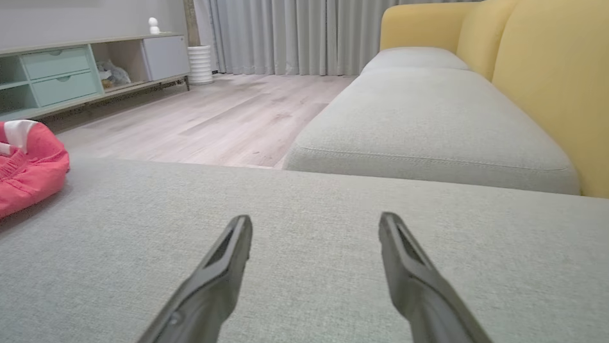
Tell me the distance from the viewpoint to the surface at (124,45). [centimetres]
255.9

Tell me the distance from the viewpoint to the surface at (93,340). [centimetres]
19.8

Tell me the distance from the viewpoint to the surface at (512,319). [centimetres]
19.6

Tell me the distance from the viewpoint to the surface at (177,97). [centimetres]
280.5

